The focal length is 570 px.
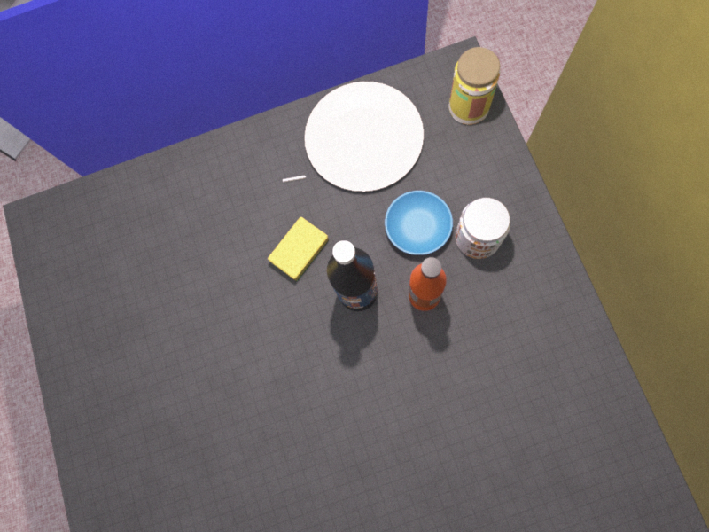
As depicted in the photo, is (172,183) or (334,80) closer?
(172,183)

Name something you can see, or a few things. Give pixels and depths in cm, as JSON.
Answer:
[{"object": "bowl", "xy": [418, 222], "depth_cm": 111.8}, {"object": "jar", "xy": [474, 85], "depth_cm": 102.3}, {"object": "plate", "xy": [363, 136], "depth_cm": 116.9}, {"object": "bottle", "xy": [427, 285], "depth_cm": 91.4}]

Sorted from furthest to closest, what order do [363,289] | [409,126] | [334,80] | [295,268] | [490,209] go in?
[334,80] > [409,126] > [295,268] > [490,209] > [363,289]

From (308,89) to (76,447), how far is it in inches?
43.73

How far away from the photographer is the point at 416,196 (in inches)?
43.83

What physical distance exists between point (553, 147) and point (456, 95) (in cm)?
79.3

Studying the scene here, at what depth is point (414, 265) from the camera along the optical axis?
1.10m

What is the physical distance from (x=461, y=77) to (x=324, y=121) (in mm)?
296

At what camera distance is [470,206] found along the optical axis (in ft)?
3.29

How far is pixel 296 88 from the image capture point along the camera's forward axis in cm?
164.2

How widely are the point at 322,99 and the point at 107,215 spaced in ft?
1.64

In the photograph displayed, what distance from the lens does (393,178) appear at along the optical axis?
113.0 centimetres

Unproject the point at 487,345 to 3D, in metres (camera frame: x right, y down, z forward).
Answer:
(0.246, 0.146, 1.058)

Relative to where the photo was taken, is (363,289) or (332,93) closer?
(363,289)

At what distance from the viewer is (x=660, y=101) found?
117.2 cm

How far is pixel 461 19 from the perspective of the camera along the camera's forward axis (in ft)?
7.17

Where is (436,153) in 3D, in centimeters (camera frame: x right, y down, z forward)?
(16.5, -22.6, 115.3)

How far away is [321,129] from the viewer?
3.847ft
